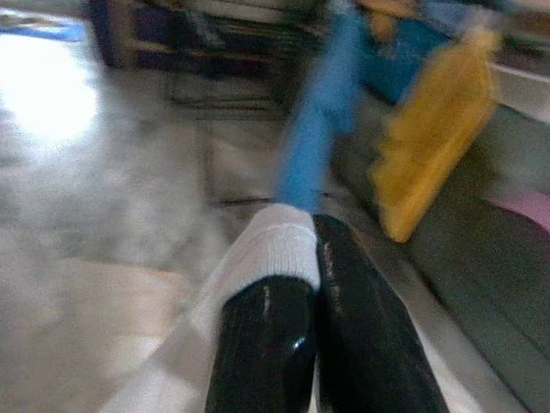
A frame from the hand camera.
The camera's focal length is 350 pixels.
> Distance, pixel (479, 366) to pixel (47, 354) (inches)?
~44.1 inches
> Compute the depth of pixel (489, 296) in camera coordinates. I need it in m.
~0.933 meters
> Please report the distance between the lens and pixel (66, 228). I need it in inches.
~40.5 inches
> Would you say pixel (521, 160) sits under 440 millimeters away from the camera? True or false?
false
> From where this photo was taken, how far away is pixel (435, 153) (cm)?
~89.1 centimeters
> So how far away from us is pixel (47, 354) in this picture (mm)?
~804 millimeters
